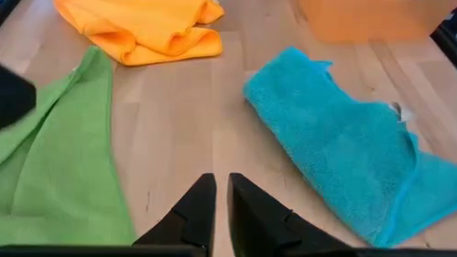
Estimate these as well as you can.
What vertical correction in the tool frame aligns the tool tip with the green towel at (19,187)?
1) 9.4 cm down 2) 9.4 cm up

1

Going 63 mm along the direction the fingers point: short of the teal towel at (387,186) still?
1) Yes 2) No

1

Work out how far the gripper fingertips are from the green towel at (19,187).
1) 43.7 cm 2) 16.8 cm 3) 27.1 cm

3

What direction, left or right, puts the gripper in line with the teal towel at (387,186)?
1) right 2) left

1

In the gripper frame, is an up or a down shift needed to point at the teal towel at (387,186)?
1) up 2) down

2

